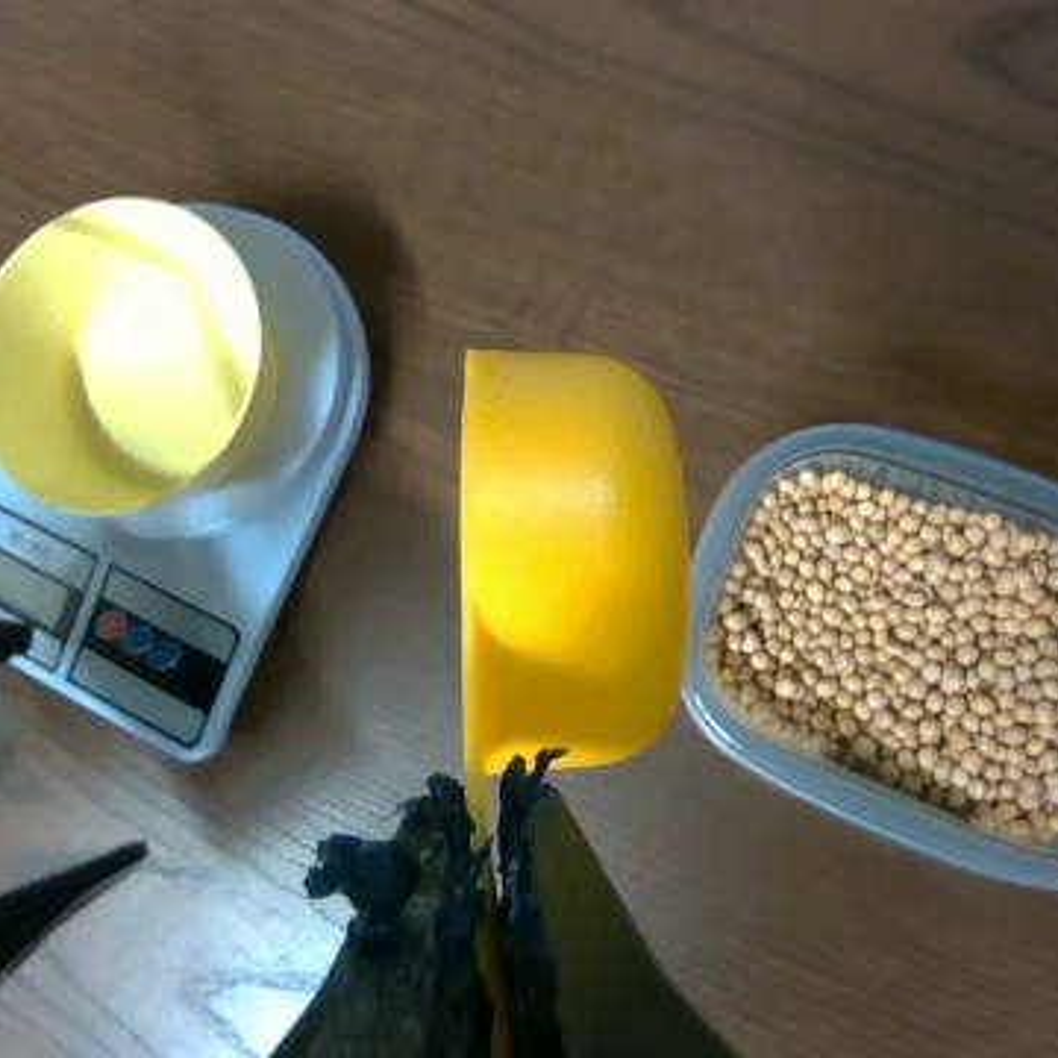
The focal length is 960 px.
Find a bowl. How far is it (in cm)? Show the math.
Pixel: (900, 459)
Endpoints: (892, 839), (1032, 474)
Size in the image = √((1032 - 892)² + (839 - 474)²) = 391 px
True size ≈ 12.2 cm
Distance from the camera = focal length × true size / size in the image = 960 × 12.2 / 391 = 30.0 cm
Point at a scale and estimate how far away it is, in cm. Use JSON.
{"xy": [145, 589], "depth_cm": 40.1}
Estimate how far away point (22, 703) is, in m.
0.43
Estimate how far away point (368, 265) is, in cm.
42.2
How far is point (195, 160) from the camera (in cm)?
44.5
